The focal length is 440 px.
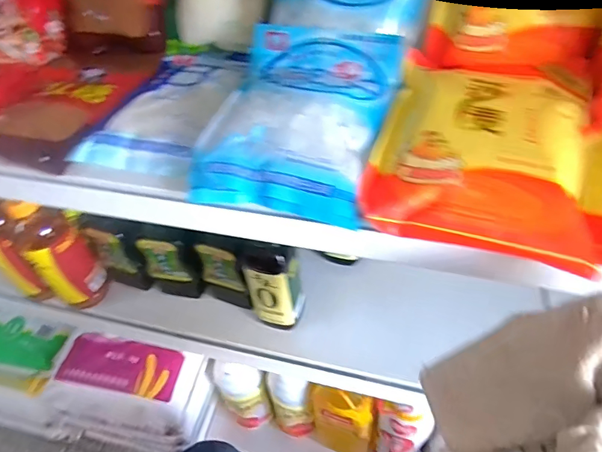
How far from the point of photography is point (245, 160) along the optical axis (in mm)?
372

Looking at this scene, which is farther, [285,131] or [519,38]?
[519,38]

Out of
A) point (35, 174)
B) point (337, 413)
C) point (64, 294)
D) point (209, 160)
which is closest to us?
point (209, 160)

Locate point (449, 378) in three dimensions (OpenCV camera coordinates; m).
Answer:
(0.108, 0.110, 0.317)

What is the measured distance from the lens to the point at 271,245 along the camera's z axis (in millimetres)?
517

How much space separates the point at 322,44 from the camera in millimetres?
455

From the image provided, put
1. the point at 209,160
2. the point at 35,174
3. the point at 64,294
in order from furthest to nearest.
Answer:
1. the point at 64,294
2. the point at 35,174
3. the point at 209,160

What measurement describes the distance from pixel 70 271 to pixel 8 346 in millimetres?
430

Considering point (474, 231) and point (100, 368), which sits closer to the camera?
point (474, 231)

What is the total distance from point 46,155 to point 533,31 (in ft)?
1.66

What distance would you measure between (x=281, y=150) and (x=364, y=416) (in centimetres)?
52.2

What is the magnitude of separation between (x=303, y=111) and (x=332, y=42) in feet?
0.35

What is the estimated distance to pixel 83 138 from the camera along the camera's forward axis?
0.45 metres

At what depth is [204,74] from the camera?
0.52 meters

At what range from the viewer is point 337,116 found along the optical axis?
404mm

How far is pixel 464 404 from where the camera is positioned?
304mm

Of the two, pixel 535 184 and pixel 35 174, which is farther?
pixel 35 174

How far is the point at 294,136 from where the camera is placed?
1.235ft

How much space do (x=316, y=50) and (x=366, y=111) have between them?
0.316 feet

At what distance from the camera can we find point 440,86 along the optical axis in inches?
17.15

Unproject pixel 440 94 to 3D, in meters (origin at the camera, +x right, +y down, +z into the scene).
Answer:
(0.135, -0.128, 0.426)

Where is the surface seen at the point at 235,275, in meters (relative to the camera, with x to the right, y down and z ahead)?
(-0.089, 0.067, 0.599)

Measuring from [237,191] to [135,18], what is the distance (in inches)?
14.15
